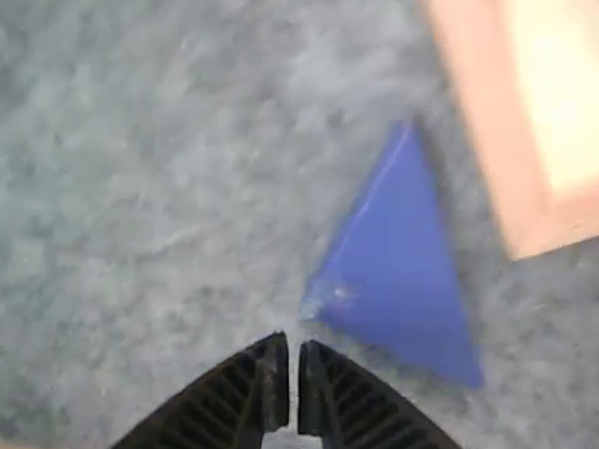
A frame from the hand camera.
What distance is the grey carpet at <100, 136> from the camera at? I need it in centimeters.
Somewhere near 12.8 centimeters.
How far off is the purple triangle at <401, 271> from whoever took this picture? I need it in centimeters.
Depth: 13.6 centimeters.
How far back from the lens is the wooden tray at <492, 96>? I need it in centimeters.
The depth is 12.0 centimeters.
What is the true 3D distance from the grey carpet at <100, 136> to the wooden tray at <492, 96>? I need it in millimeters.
Looks like 80 millimeters.
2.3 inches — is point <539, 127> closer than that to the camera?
nope
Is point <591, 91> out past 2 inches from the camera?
yep
